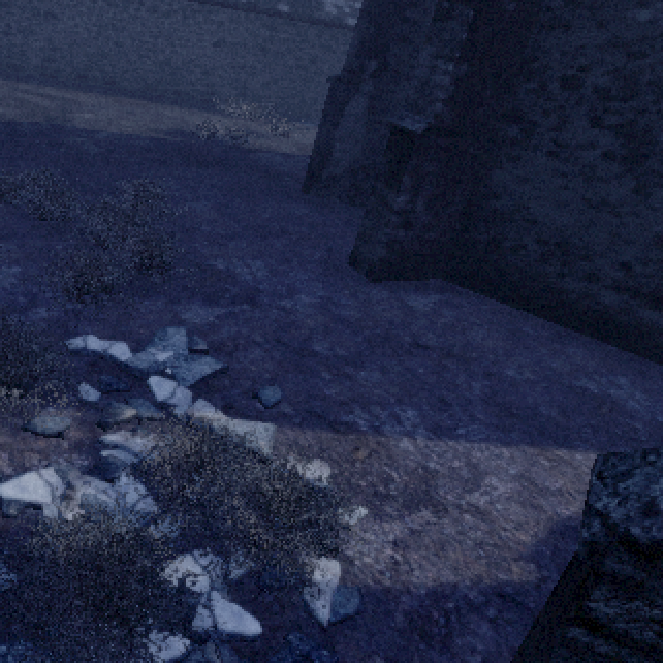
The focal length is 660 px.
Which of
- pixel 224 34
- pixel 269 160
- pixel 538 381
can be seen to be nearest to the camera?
pixel 538 381

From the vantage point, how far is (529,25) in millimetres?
8688

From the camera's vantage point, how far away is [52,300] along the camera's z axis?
22.8 feet

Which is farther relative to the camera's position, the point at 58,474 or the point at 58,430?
the point at 58,430

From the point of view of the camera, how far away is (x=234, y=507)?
5.00m

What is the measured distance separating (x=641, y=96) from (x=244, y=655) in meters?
7.77

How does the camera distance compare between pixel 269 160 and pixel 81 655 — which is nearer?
pixel 81 655

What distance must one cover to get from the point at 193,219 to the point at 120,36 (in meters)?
9.93

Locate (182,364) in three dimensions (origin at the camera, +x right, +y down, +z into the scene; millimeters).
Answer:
(-1491, 303, 6461)

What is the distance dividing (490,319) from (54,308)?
5.78m

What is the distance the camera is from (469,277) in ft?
33.6

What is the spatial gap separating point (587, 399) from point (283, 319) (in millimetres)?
3504

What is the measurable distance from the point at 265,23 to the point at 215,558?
16.6 metres

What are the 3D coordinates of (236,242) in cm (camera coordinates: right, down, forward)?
(-145, -135, 969)

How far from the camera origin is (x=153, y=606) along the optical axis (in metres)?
3.92

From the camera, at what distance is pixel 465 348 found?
339 inches

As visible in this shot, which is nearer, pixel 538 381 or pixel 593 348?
pixel 538 381

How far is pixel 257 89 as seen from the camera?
61.0 ft

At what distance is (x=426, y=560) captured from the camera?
537 centimetres

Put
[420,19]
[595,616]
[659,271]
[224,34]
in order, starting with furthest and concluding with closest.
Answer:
1. [224,34]
2. [420,19]
3. [659,271]
4. [595,616]

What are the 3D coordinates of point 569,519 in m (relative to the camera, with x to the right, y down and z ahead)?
(1.90, 1.50, 6.30)

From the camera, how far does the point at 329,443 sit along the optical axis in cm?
622

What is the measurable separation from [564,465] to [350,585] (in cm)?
292
